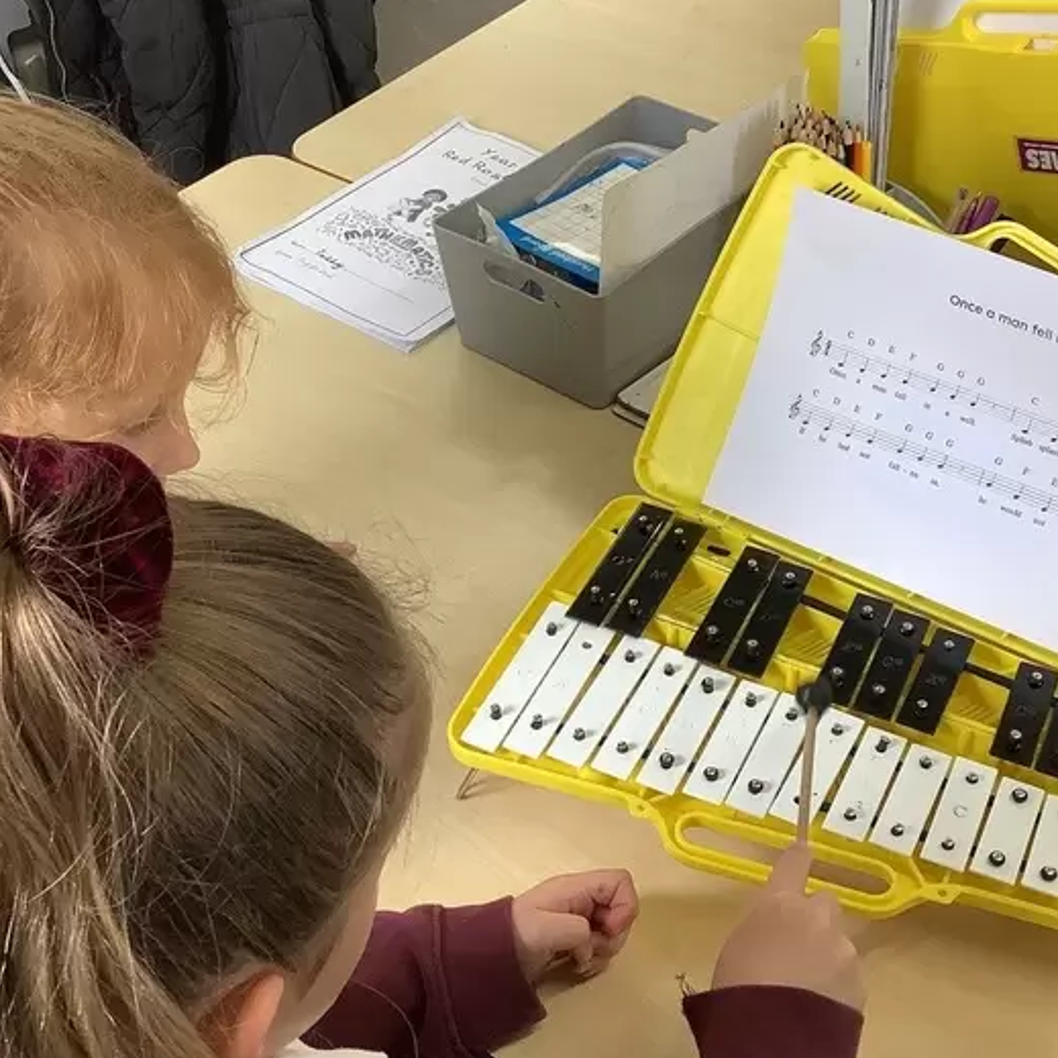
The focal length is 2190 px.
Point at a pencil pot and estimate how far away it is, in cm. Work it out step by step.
Pixel: (565, 308)
Edge pixels: (480, 353), (708, 125)
Size in pixels = sqrt((708 - 480)^2 + (353 - 125)^2) = 322 px
Physical size ≈ 21.2 cm
Distance from the camera = focal length * physical size / size in pixels = 2190 * 21.2 / 322 = 144.2 cm
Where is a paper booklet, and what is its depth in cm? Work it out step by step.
Pixel: (384, 237)
Edge pixels: (302, 302), (510, 139)
Size in pixels = sqrt((510 - 302)^2 + (302 - 139)^2) = 264 px
Physical size ≈ 19.7 cm
Distance from the camera = focal length * physical size / size in pixels = 2190 * 19.7 / 264 = 163.4 cm
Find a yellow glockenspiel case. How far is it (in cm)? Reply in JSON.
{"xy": [906, 675], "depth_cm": 120.8}
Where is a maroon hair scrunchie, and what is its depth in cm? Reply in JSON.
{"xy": [90, 545], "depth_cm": 85.3}
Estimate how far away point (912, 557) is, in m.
1.237
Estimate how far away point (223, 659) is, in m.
0.894
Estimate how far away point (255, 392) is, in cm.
149.7
